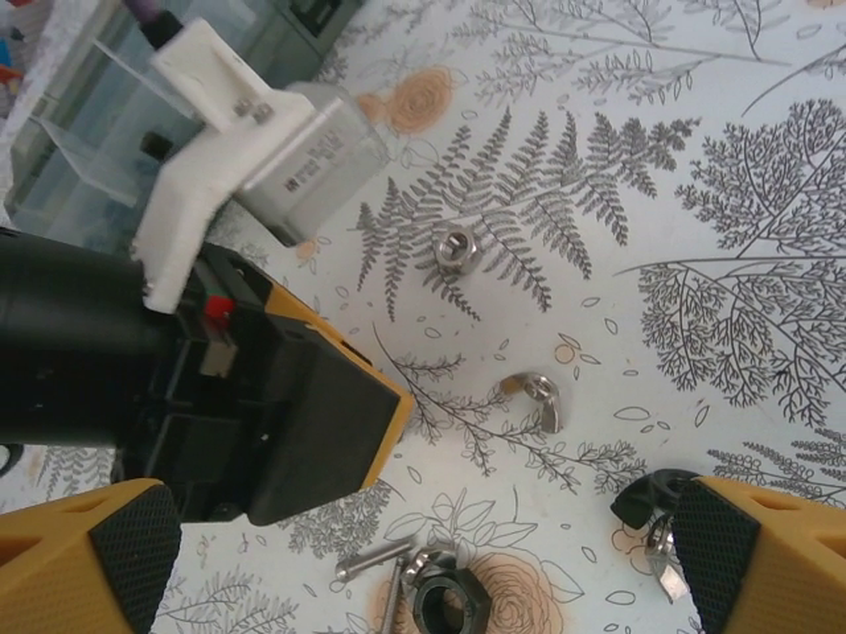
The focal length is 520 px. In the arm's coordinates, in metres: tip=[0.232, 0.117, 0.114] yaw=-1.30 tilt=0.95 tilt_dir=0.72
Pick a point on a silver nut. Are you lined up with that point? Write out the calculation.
Silver nut: at (456, 245)
Where the gripper would land, going straight down: (584, 508)
Error right in the picture ≈ -0.043 m
Error up in the picture ≈ 0.111 m
Picture right, in the arm's axes = (cos(yaw), sin(yaw)) = (cos(-1.30), sin(-1.30)) = (0.267, -0.964)
Picture up, in the arm's axes = (-sin(yaw), cos(yaw)) = (0.964, 0.267)
Move = error right × picture right + error up × picture up = -0.043 × (0.267, -0.964) + 0.111 × (0.964, 0.267) = (0.096, 0.071) m
Goal = tip + move = (0.232, 0.117) + (0.096, 0.071) = (0.328, 0.188) m
Length of the move = √(0.096² + 0.071²) = 0.119 m
Lined up (within 0.02 m)? 0.119 ≥ 0.02, so no
